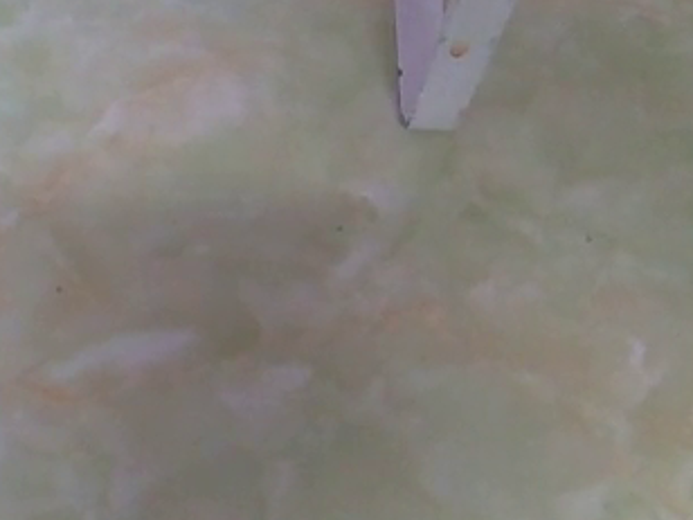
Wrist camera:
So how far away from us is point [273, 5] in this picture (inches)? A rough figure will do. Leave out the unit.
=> 8
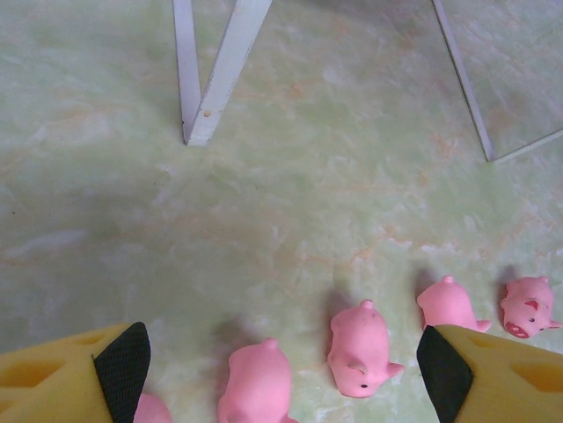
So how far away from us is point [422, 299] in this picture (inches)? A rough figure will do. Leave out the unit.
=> 9
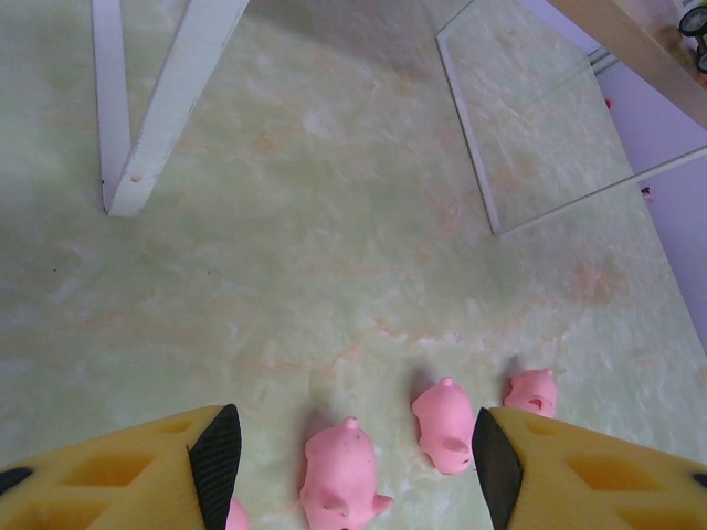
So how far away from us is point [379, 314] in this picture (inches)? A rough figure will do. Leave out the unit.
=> 10
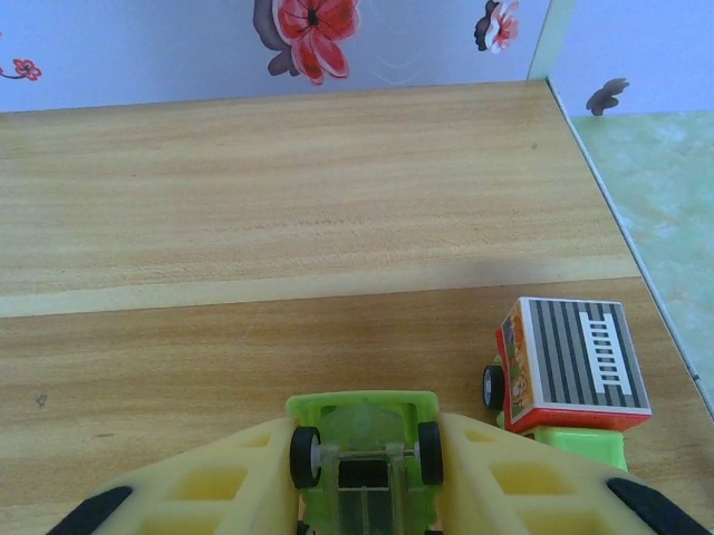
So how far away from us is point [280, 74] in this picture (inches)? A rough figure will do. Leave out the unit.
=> 16
